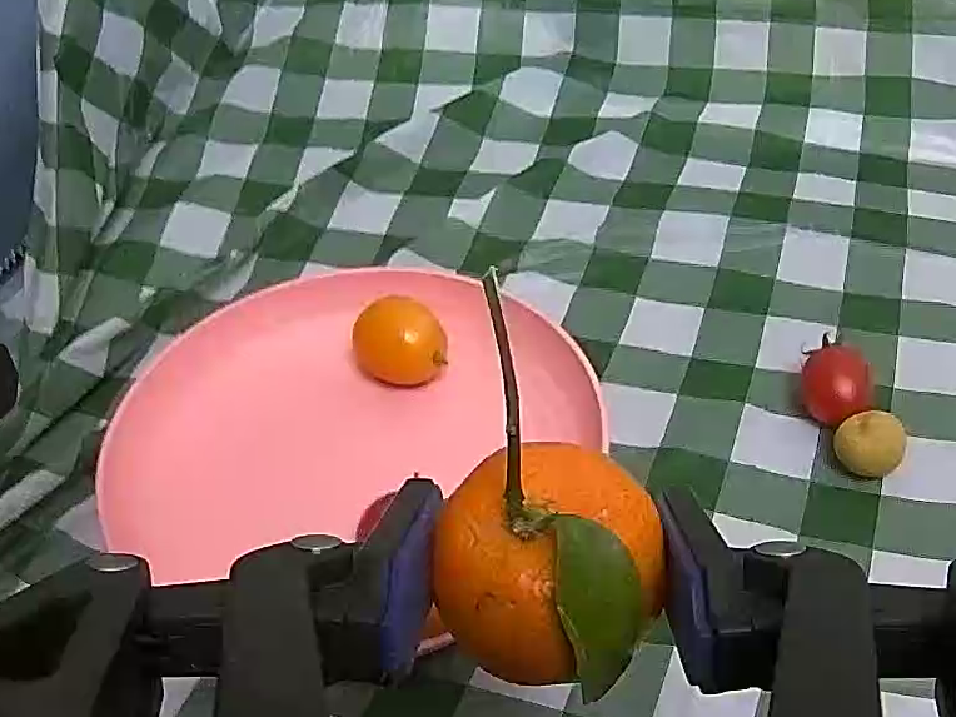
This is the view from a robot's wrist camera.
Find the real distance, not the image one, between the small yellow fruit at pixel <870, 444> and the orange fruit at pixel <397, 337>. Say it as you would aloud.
one hundred ninety-four millimetres
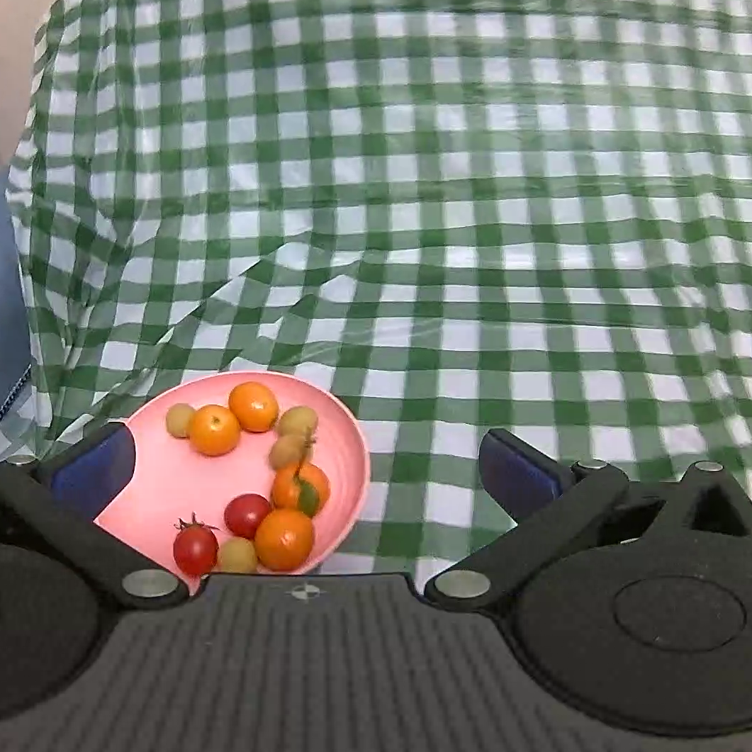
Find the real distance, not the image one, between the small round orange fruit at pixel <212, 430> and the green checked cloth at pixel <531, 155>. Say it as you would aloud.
four hundred forty-six millimetres
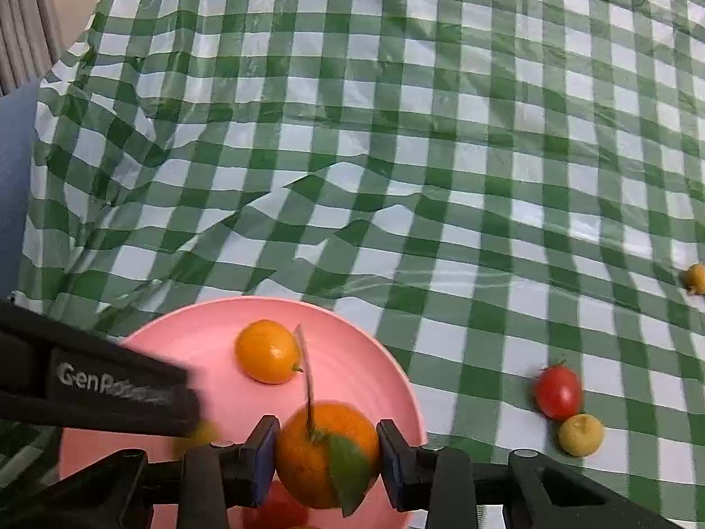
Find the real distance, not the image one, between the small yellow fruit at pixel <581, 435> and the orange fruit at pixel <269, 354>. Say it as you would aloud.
one hundred eighty-nine millimetres
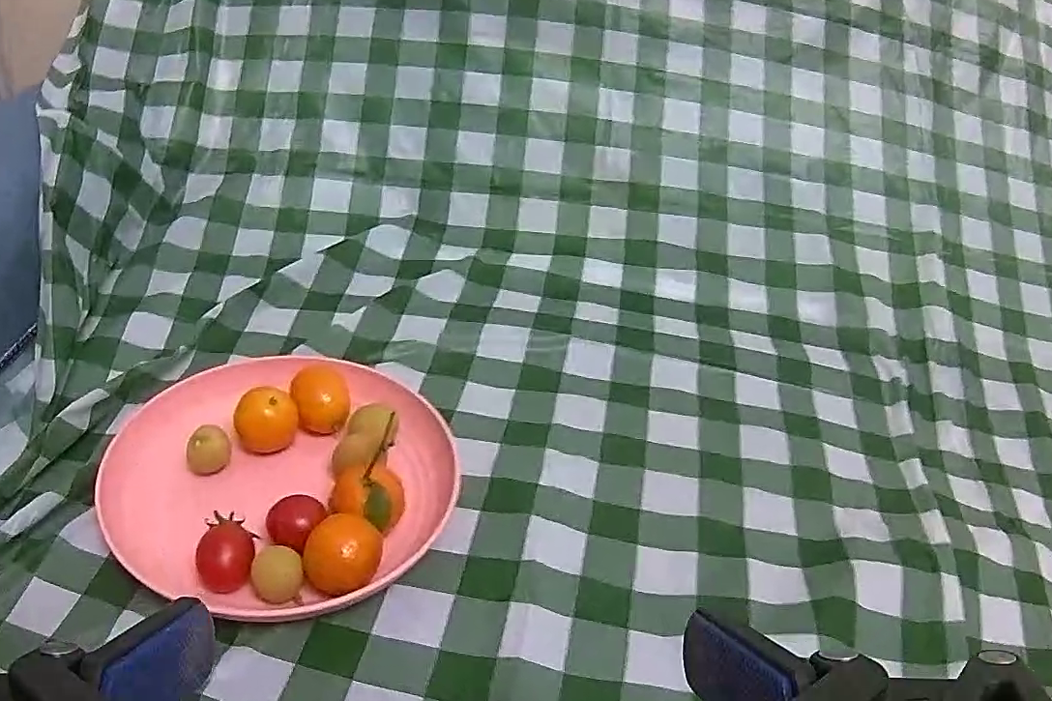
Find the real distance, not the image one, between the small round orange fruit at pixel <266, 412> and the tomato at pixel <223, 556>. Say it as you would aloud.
one hundred millimetres
